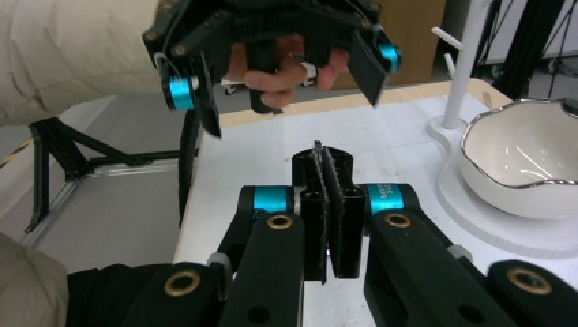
Q: Let me know the depth of the bowl. (in cm) Digits only. Not visible? Then just say "can't see it".
A: 33.7
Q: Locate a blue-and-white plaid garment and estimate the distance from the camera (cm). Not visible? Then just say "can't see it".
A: can't see it
Q: Am I right that the point at 570,120 is closer to the camera than the point at 107,175, or not?
A: Yes
